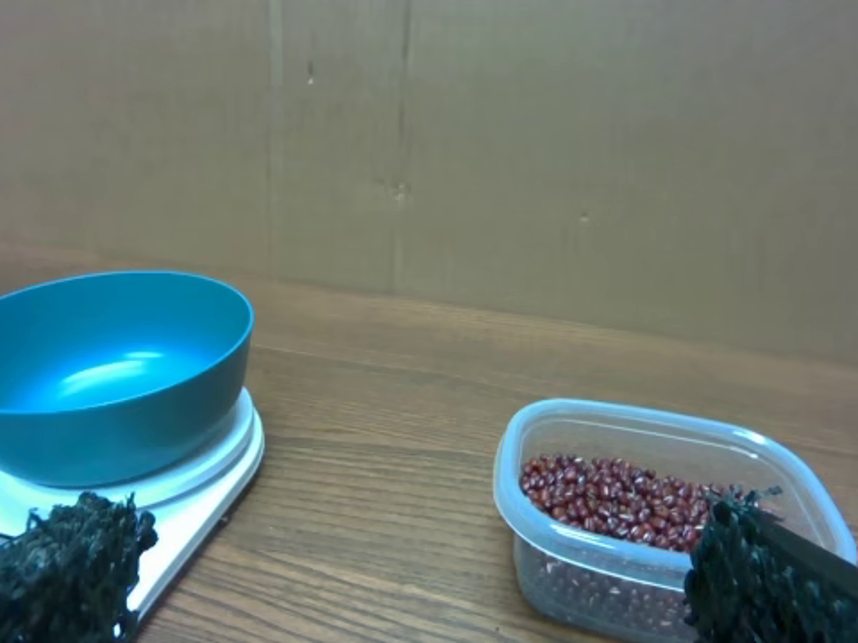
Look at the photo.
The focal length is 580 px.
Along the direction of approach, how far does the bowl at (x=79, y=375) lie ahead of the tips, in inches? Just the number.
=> 10.2
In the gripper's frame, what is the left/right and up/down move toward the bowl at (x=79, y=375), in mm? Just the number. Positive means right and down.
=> -229, 123
